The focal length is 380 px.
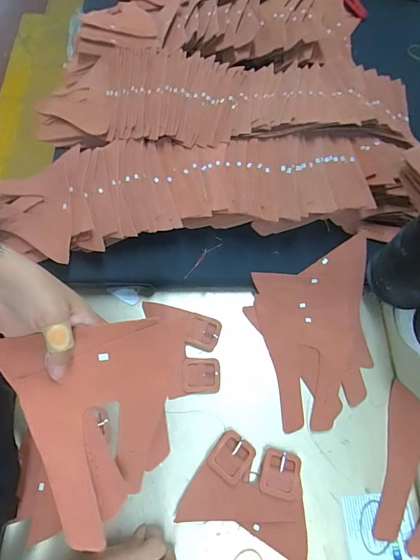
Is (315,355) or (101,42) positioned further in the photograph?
(101,42)

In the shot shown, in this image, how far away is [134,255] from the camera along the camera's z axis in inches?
21.46

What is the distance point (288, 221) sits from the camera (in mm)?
554

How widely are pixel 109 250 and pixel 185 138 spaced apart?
0.708 ft

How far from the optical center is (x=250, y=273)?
0.550m

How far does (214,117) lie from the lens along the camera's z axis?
60.9 cm

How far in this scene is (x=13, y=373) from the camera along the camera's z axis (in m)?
0.313

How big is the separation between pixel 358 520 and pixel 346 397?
14.5 cm

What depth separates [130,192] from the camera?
22.00 inches

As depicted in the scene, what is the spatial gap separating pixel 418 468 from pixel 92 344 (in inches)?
17.17

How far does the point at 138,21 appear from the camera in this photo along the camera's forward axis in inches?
28.93

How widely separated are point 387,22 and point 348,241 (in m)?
0.545

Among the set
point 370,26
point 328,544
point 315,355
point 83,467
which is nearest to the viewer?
point 83,467

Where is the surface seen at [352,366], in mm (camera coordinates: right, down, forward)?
(200, 121, 528)

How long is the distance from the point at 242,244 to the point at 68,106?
39.8 cm

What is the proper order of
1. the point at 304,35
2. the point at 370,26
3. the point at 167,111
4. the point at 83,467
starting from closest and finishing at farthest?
the point at 83,467, the point at 167,111, the point at 304,35, the point at 370,26

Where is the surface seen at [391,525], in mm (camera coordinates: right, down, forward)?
(219, 297, 449)

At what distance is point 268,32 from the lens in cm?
67.6

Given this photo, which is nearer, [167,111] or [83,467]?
[83,467]

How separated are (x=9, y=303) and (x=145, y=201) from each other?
0.290 meters

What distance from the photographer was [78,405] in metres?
0.308

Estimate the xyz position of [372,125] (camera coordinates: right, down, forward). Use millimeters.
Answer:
(254, -241, 596)

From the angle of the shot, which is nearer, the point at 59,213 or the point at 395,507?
the point at 395,507
